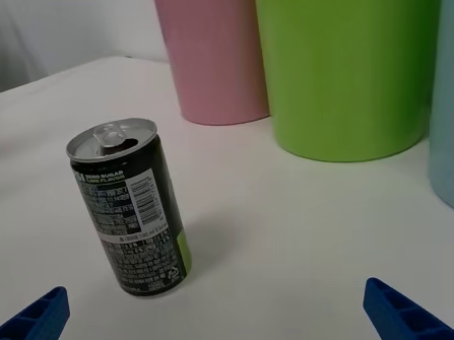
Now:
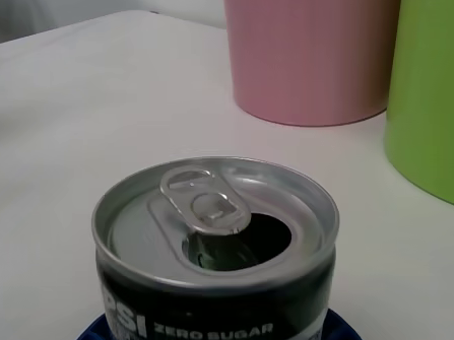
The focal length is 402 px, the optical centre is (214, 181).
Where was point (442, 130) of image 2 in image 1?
[288, 112]
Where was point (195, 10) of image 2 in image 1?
[159, 53]
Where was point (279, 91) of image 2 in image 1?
[206, 103]
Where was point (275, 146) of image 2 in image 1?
[204, 138]
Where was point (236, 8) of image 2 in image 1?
[171, 50]
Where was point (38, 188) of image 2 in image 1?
[45, 178]
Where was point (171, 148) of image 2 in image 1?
hidden
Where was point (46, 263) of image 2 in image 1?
[54, 213]
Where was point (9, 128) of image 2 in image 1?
[21, 146]
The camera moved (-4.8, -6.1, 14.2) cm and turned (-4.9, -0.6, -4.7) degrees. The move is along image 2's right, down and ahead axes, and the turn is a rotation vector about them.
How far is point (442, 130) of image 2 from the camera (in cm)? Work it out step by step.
Match in image 1: (288, 112)
Lens distortion: small
Without the rotation = (288, 112) rotated by (4.9, 0.6, 4.7) degrees = (301, 83)
Parallax in x = 301 - 442 = -141 px
Pixels from centre = 301 - 214 = 87 px
Depth = (focal length · move right - pixels from centre · move ahead) / parallax = (402 · (-4.8) - 87 · 14.2) / (-141) = (-1929.6 - 1235.4) / (-141) = -3165 / (-141) = 22.4 cm
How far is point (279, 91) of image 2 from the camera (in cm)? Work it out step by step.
Match in image 1: (206, 103)
Lens distortion: small
Without the rotation = (206, 103) rotated by (4.9, 0.6, 4.7) degrees = (218, 66)
Parallax in x = 218 - 279 = -61 px
Pixels from centre = 218 - 214 = 4 px
Depth = (focal length · move right - pixels from centre · move ahead) / parallax = (402 · (-4.8) - 4 · 14.2) / (-61) = (-1929.6 - 56.8) / (-61) = -1986.4 / (-61) = 32.6 cm
